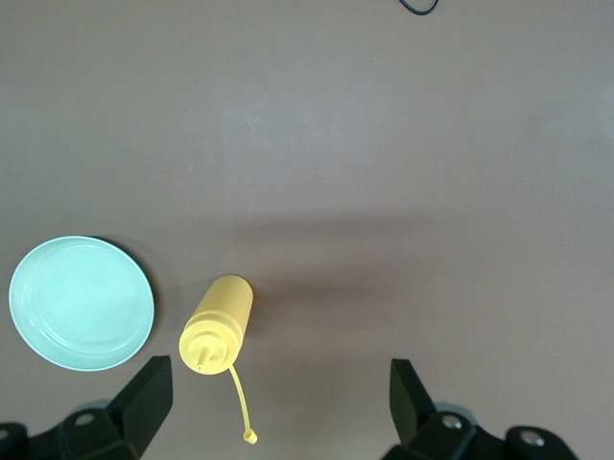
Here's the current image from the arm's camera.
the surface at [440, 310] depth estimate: 21.9 inches
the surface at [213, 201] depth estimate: 20.4 inches
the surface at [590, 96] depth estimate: 19.9 inches
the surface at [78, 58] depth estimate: 19.0 inches
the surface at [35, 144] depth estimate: 19.6 inches
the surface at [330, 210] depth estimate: 20.6 inches
